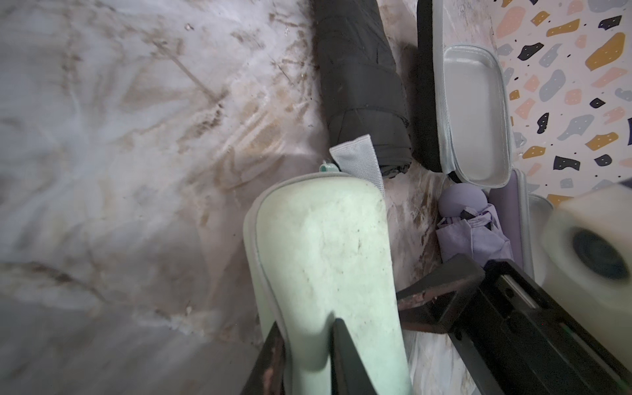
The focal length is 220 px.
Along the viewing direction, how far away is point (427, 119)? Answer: It's roughly 205 mm from the lens.
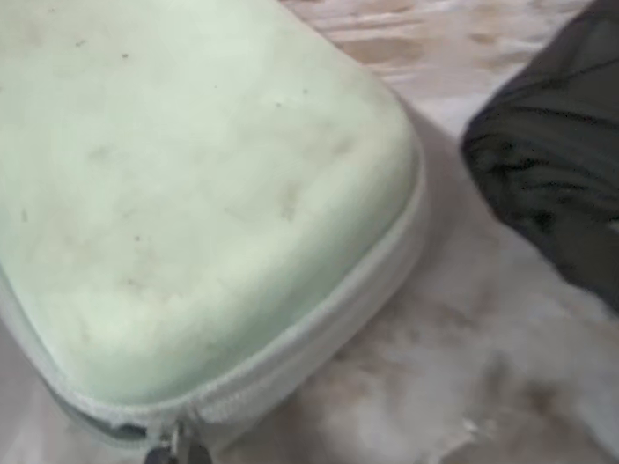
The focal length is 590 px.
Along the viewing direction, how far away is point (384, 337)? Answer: It's roughly 136 mm from the lens.
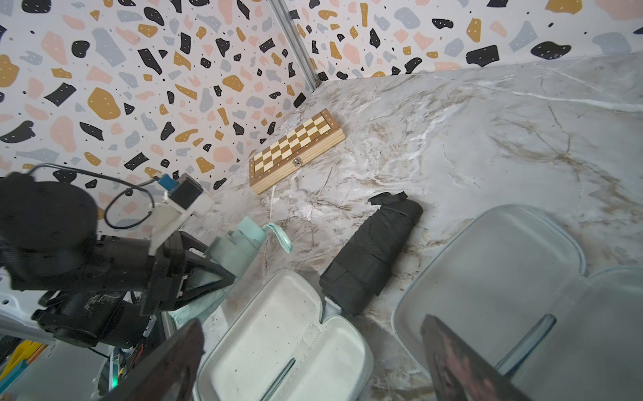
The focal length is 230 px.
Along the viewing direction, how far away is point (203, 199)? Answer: It's roughly 281 mm from the lens.
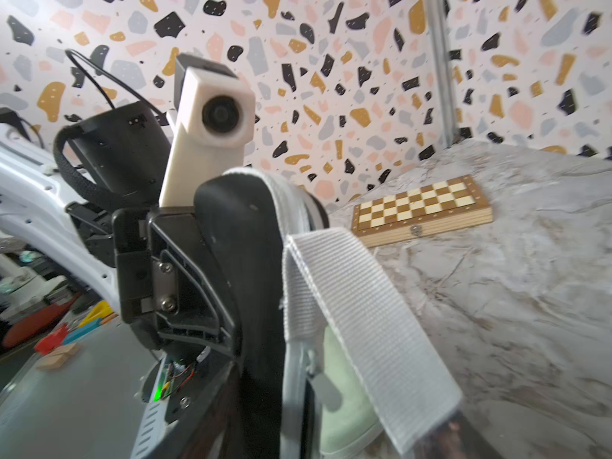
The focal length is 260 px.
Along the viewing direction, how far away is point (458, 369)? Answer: It's roughly 264 mm from the lens.
